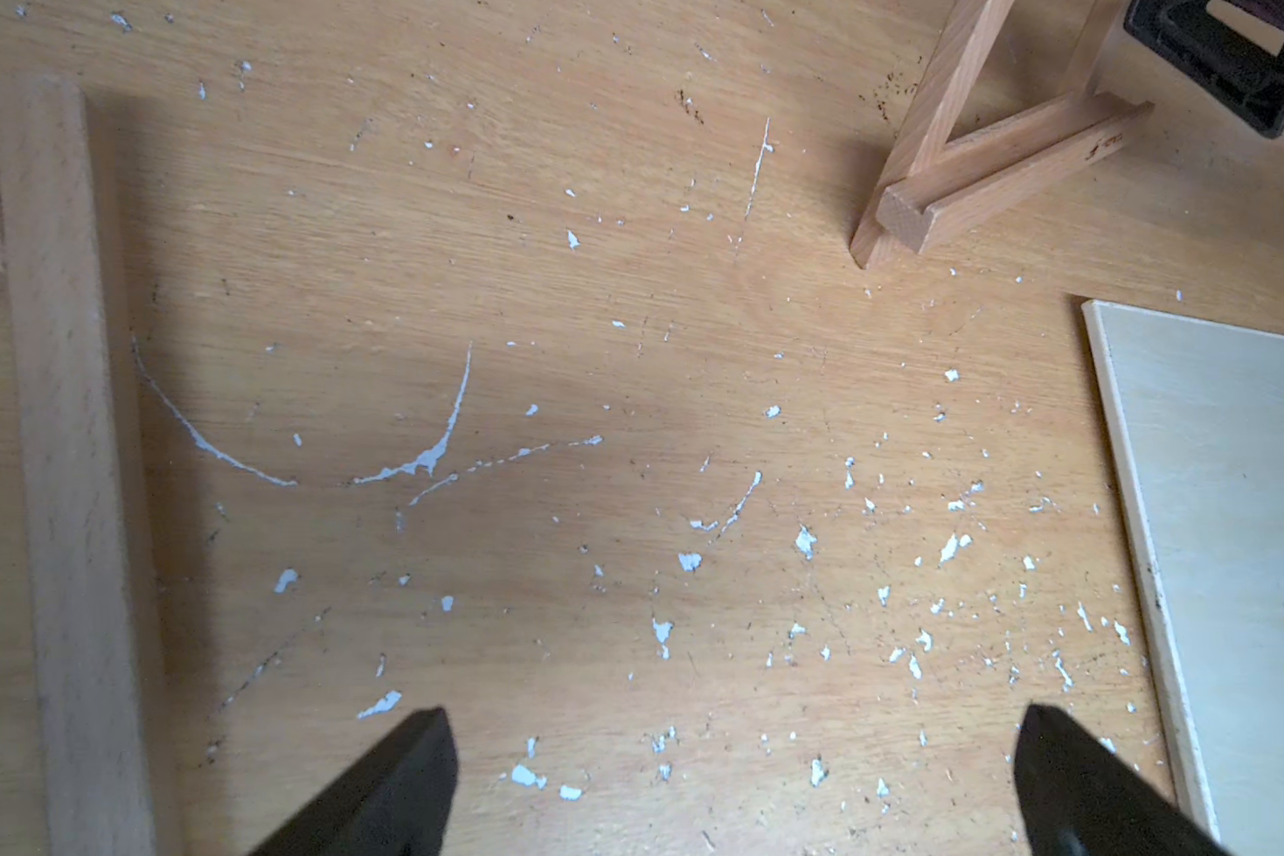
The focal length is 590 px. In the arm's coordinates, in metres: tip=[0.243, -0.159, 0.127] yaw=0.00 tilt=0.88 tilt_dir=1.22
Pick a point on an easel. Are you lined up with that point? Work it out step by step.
Easel: at (944, 184)
Spot straight below the gripper: (588, 682)
Offset right in the image ≈ 0.131 m
Offset up in the image ≈ 0.190 m
Image right, in the arm's axes = (cos(yaw), sin(yaw)) = (cos(0.00), sin(0.00)) = (1.000, 0.000)
Image up, in the arm's axes = (-sin(yaw), cos(yaw)) = (0.000, 1.000)
Move = offset right × image right + offset up × image up = 0.131 × (1.000, 0.000) + 0.190 × (0.000, 1.000) = (0.131, 0.190) m
Goal = tip + move = (0.243, -0.159) + (0.131, 0.190) = (0.374, 0.031) m
Length of the move = √(0.131² + 0.190²) = 0.231 m
Lined up (within 0.02 m)? 0.231 ≥ 0.02, so no
